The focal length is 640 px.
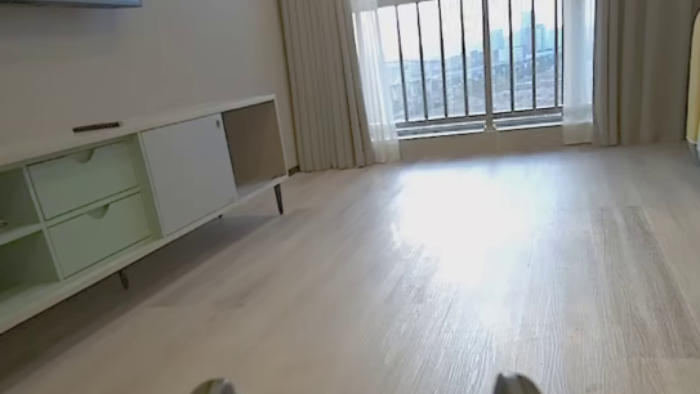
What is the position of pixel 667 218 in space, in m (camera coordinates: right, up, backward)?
(1.002, -0.072, -2.021)

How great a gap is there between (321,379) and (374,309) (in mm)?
372

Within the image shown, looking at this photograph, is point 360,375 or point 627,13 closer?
point 360,375

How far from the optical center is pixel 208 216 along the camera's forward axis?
218.0 cm

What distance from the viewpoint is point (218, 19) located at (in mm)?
3118

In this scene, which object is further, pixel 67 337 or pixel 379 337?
pixel 67 337

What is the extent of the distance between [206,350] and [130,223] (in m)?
0.52

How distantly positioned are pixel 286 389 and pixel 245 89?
2287 millimetres

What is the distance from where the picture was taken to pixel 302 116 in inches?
150.84

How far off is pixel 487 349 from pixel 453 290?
0.37 metres

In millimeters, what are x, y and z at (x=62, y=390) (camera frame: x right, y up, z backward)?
(-648, -438, -1396)

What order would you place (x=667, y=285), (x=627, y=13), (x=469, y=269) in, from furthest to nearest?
(x=627, y=13) → (x=469, y=269) → (x=667, y=285)

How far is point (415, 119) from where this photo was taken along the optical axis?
3916 mm

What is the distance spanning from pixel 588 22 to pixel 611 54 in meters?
0.25

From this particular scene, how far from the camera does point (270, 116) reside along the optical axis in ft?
8.94

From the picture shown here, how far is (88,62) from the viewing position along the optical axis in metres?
2.25

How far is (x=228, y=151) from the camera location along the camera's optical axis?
7.695ft

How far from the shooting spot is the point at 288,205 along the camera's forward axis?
3007 millimetres

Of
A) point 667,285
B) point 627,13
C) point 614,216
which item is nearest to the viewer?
point 667,285

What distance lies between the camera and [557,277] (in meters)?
1.65

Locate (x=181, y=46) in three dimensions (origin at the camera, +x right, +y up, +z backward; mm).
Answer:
(-708, 614, -2812)

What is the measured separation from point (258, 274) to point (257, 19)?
191.3 cm
